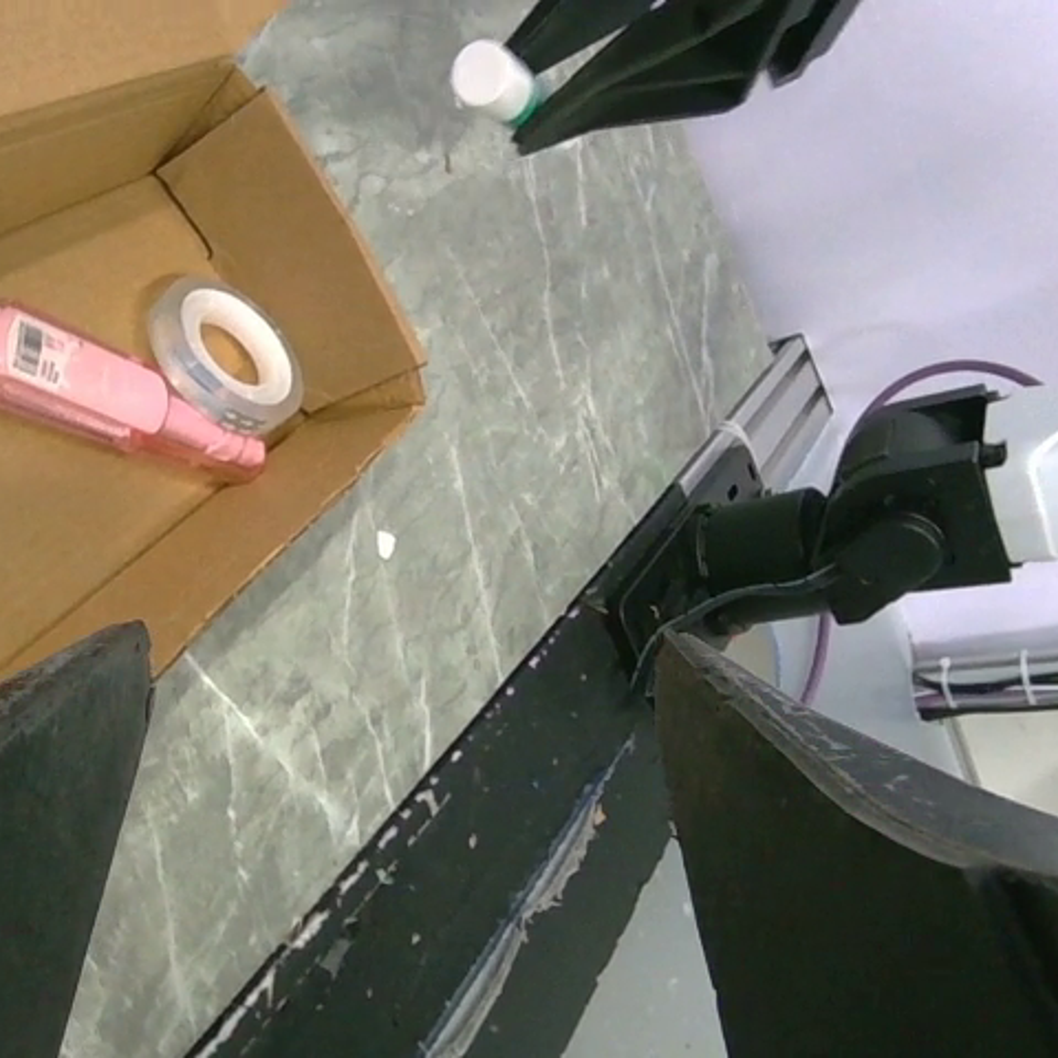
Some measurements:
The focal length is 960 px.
Input: The tape roll stays put; if you carried the pink translucent tube there, would you move it right or left across the image?
Output: Right
Input: width of the tape roll less than 3 centimetres? Return a boolean.
Output: False
